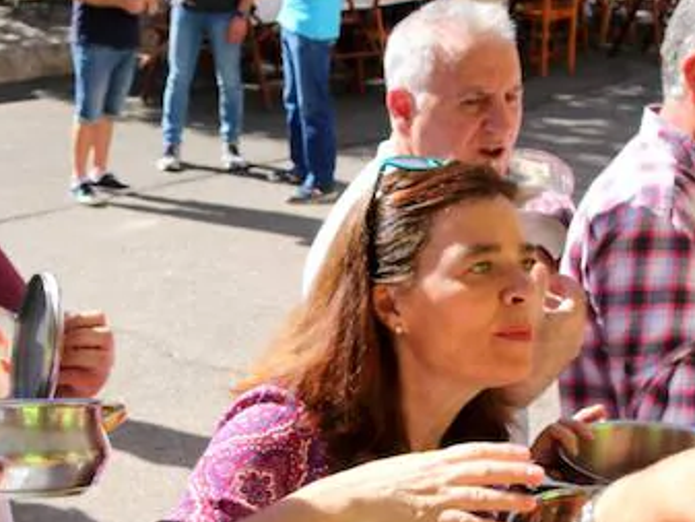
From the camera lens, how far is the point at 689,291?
3422 mm

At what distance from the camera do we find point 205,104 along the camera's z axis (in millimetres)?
12597

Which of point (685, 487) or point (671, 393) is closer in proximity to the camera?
point (685, 487)

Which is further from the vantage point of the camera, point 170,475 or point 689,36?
point 170,475

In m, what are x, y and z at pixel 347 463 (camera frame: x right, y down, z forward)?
(0.00, 0.36, 2.63)

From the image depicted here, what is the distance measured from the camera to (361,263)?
2.74 m

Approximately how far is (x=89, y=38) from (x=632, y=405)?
6.51 metres

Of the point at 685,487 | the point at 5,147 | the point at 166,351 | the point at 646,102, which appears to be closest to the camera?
the point at 685,487

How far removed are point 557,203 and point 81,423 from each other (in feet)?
8.62

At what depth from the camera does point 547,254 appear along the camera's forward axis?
3.59 m

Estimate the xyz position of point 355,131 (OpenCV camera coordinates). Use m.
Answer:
(0.05, -1.02, 11.82)

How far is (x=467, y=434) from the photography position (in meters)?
2.91

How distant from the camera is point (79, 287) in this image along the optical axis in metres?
7.77

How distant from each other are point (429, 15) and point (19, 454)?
2361 mm

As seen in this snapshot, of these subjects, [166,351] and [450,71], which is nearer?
[450,71]

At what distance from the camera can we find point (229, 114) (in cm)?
1042

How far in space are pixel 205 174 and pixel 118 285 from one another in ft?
8.12

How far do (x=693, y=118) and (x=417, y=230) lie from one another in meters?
1.25

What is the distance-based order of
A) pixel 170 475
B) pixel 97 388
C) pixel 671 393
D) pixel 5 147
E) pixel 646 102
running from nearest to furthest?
1. pixel 97 388
2. pixel 671 393
3. pixel 170 475
4. pixel 5 147
5. pixel 646 102

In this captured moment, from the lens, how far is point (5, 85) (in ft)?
41.9

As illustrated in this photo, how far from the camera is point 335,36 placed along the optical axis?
9569 mm

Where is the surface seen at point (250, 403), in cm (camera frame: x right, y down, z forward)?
(-17, 26, 265)

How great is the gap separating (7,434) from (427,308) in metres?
1.05
